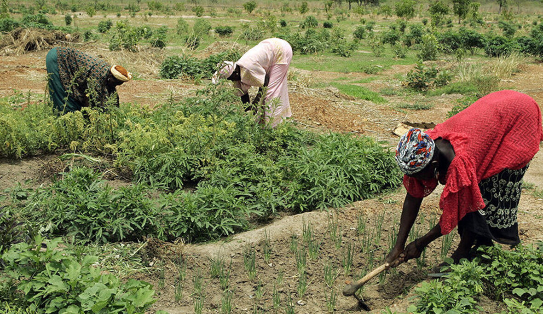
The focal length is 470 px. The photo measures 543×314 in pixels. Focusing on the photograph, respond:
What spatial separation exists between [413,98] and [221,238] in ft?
24.7

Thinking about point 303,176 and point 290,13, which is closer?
point 303,176

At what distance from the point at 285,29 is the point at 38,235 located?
750 inches

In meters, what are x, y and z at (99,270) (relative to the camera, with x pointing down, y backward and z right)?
(0.64, -2.68, -0.98)

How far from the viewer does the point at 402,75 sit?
1280 centimetres

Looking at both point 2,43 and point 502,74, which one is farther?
point 2,43

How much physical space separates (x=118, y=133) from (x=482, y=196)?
3645mm

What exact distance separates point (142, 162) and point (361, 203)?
2.17 m

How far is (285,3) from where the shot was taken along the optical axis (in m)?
49.8

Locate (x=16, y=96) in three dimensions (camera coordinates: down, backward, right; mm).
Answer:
(-795, -6199, -3352)

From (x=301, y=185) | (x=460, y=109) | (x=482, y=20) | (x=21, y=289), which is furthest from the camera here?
(x=482, y=20)

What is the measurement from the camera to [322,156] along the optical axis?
4812 millimetres

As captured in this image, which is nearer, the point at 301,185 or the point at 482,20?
the point at 301,185

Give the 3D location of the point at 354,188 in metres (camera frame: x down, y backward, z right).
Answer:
(0.31, -4.55, 0.80)

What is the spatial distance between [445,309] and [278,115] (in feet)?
11.9

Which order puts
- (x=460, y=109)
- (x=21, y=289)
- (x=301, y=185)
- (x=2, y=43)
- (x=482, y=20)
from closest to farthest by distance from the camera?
1. (x=21, y=289)
2. (x=301, y=185)
3. (x=460, y=109)
4. (x=2, y=43)
5. (x=482, y=20)

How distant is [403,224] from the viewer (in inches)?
119

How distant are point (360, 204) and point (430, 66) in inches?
375

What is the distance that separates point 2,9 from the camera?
2144cm

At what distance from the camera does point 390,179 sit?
482cm

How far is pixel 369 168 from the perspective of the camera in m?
4.75

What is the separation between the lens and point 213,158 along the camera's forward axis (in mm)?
4574

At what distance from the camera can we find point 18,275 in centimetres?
269
